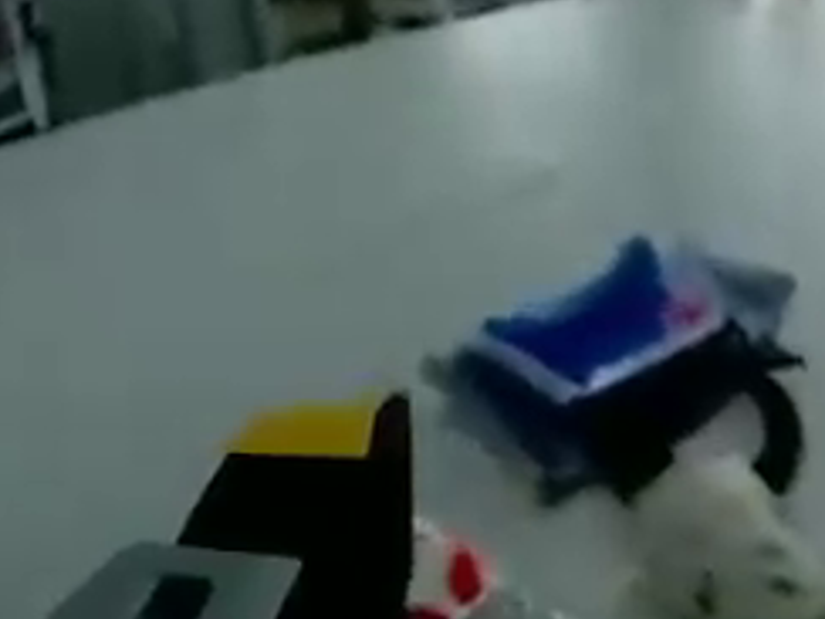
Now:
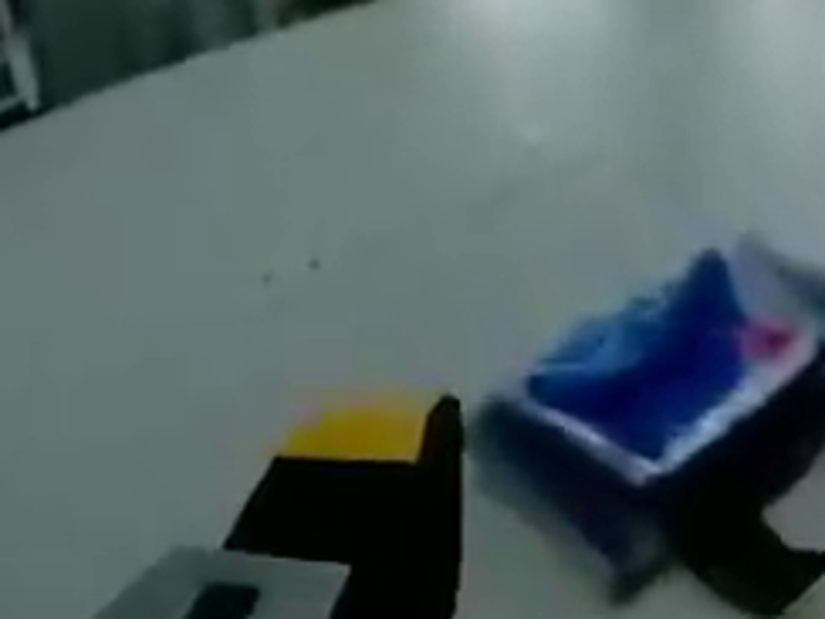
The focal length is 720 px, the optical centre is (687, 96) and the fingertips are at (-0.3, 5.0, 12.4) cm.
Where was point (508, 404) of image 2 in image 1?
[471, 344]
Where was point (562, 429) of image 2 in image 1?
[508, 360]
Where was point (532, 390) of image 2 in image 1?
[488, 329]
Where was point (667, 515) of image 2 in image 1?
[590, 439]
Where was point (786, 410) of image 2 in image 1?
[694, 365]
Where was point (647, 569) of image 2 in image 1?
[572, 481]
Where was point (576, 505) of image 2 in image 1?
[518, 427]
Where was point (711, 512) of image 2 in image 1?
[628, 442]
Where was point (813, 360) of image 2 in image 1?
[720, 329]
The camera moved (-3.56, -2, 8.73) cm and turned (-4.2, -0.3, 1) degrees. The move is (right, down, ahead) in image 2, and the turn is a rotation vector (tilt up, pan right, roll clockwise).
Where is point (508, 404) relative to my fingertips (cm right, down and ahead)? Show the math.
Match in image 1: (471, 344)
Lens distortion: noticeable, but triangulation still works here
Without the rotation = (471, 344) rotated by (4.2, 0.3, -1) degrees = (484, 290)
Shift in y = 290 - 404 = -114 px
Pixels from centre = 290 - 96 = 194 px
Depth = (focal length * move down - pixels from centre * move ahead) / shift = (720 * (-2) - 194 * 8.73) / (-114) = (-1440 - 1693.62) / (-114) = -3133.62 / (-114) = 27.5 cm
Right of the camera ~ -7.5 cm
Down from the camera ~ 12.9 cm
From the fingertips = (right, down, depth) - fingertips = (-7.5, 12.9, 27.5) - (-0.3, 5.0, 12.4) = (-7.2, 7.9, 15.1) cm
Between the fingers? no
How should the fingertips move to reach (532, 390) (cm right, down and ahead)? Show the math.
Match in image 1: (488, 329)
Lens distortion: noticeable, but triangulation still works here
Without the rotation = (488, 329) rotated by (4.2, 0.3, -1) degrees = (500, 275)
Shift in y = 275 - 390 = -115 px
Pixels from centre = 275 - 96 = 179 px
Depth = (focal length * move down - pixels from centre * move ahead) / shift = (720 * (-2) - 179 * 8.73) / (-115) = (-1440 - 1562.67) / (-115) = -3002.67 / (-115) = 26.1 cm
Right of the camera ~ -6.1 cm
Down from the camera ~ 11.5 cm
From the fingertips = (right, down, depth) - fingertips = (-6.1, 11.5, 26.1) - (-0.3, 5.0, 12.4) = (-5.8, 6.5, 13.7) cm
Between the fingers? no
